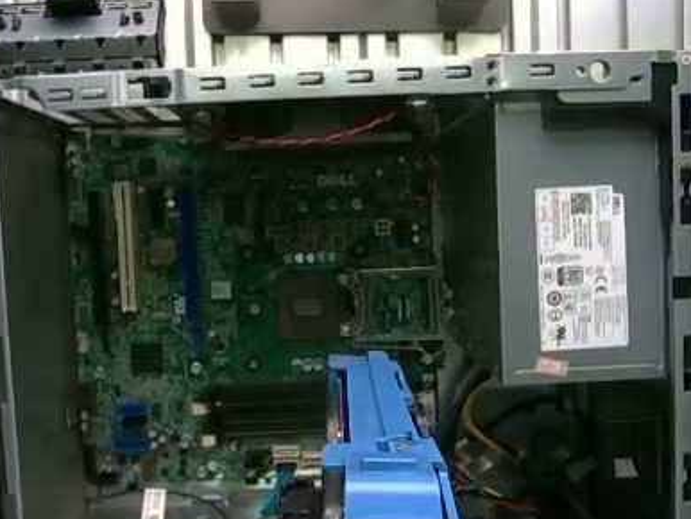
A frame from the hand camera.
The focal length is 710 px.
[request] Quick one: depth of the surface at (290, 460)?
[reply] 477 millimeters.
[request] Estimate the camera's range to the blue carrier at (391, 491).
[reply] 126 millimeters.
[request] The motherboard at (271, 287): more than 280 millimeters from the lens or not? True or false?
[reply] True.
[request] Guess how far the surface at (204, 77) is from the lens.
[reply] 313 millimeters.
[request] How far is the surface at (364, 226) from where the picture was taken?
[reply] 473 millimeters.
